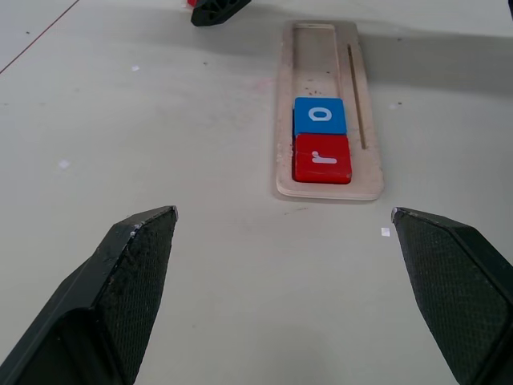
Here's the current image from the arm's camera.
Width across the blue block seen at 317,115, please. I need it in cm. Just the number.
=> 3.1
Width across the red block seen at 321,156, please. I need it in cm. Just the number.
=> 3.1
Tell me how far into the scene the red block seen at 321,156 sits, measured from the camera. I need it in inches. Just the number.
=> 6.9
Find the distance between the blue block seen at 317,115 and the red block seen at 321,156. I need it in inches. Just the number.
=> 1.2
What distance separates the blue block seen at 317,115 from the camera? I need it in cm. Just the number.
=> 19.1
